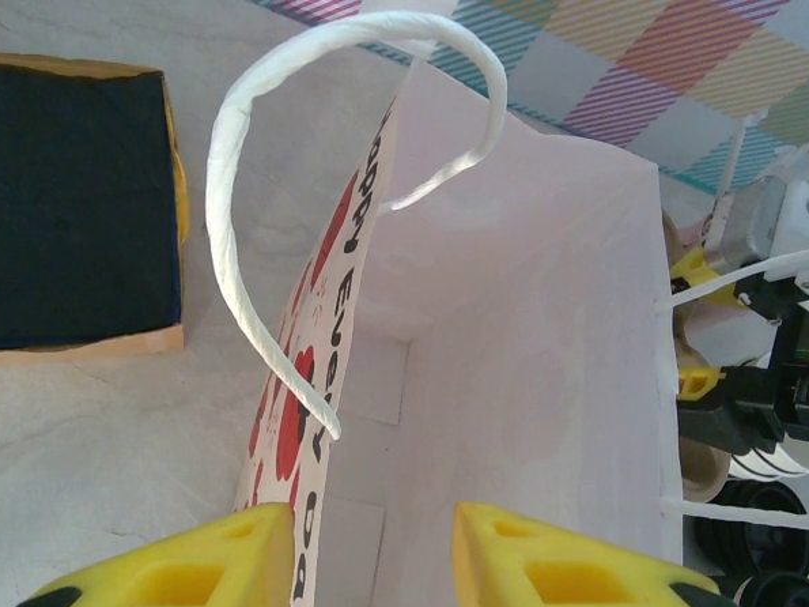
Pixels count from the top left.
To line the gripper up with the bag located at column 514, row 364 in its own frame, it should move 3.0 inches to the right and 2.7 inches down.
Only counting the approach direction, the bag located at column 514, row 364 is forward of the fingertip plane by 6.9 inches.
